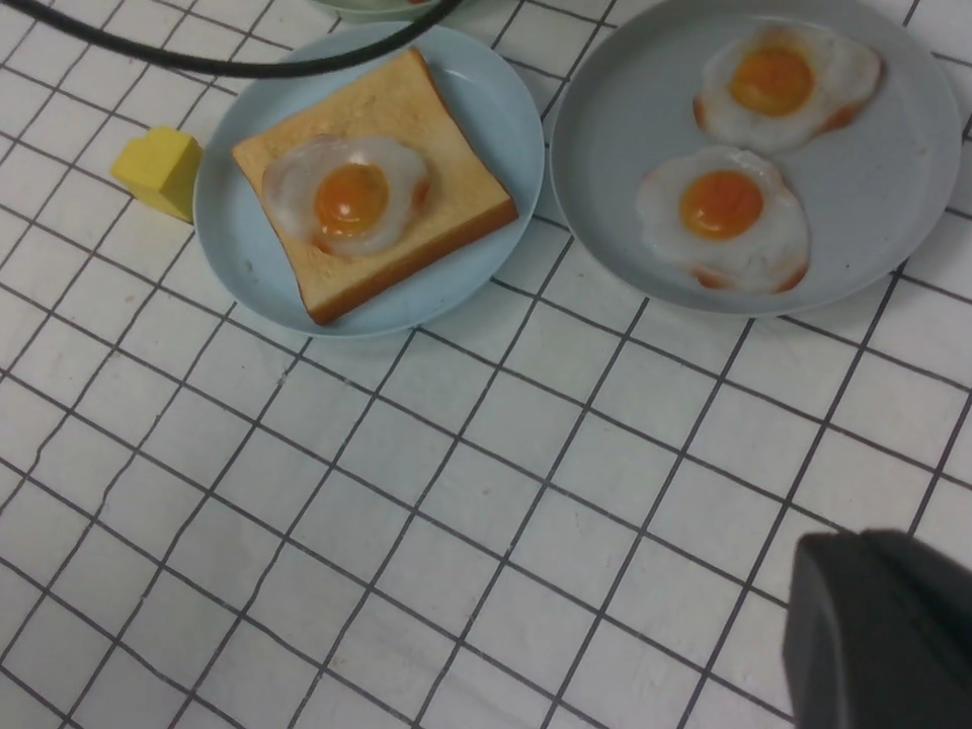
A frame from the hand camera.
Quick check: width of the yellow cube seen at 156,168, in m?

0.040 m

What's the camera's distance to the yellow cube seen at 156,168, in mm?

485 mm

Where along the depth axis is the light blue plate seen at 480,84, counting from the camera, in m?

0.497 m

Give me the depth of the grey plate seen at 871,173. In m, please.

0.436 m

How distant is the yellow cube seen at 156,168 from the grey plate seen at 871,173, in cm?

35.9 cm

